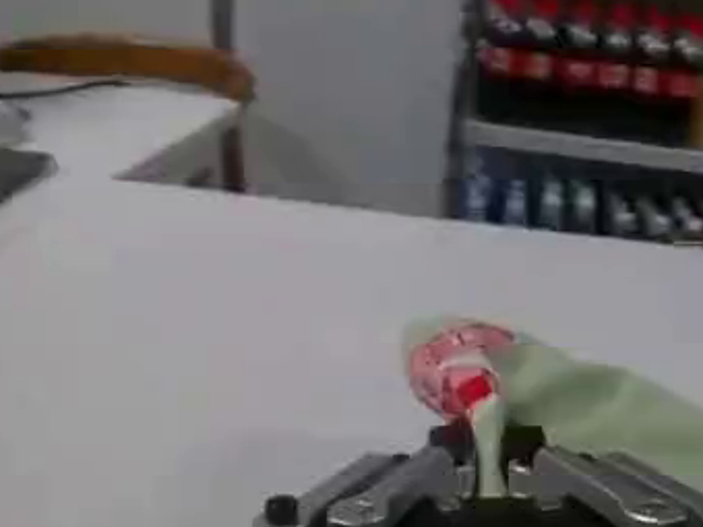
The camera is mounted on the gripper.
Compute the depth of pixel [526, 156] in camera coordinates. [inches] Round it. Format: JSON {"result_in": 60}
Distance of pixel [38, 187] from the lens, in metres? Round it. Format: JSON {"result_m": 0.63}
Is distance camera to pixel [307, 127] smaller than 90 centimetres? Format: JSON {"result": false}
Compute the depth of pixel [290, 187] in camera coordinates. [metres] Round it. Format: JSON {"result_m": 2.03}
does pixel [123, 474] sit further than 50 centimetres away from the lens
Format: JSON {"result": false}
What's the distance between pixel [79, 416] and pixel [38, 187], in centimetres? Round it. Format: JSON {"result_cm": 34}
